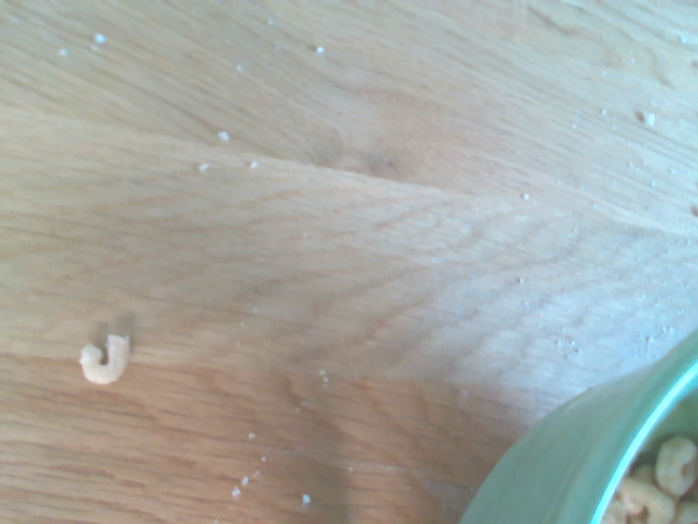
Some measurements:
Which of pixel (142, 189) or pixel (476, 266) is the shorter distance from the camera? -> Pixel (142, 189)
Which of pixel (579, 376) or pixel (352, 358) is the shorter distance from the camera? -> Pixel (352, 358)
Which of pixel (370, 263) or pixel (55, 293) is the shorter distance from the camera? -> Pixel (55, 293)
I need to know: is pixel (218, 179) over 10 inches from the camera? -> No
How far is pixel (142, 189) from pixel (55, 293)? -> Approximately 1.1 inches
